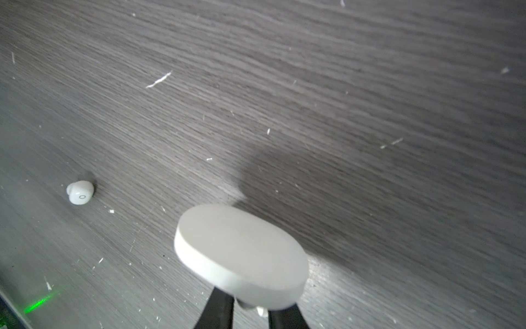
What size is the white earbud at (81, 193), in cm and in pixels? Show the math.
Actual size ≈ 1.9 cm
Edges: (77, 181), (84, 203)
Size in pixels = √((84 − 77)² + (203 − 181)²) = 23 px
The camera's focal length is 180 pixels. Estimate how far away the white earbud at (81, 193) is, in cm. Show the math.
Depth = focal length × actual size ÷ size in pixels = 180 × 1.9 ÷ 23 = 14.9 cm
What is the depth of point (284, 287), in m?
0.064
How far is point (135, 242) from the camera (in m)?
0.158
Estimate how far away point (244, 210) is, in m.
0.117
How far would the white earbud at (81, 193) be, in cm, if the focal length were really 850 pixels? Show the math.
Depth = focal length × actual size ÷ size in pixels = 850 × 1.9 ÷ 23 = 70.2 cm
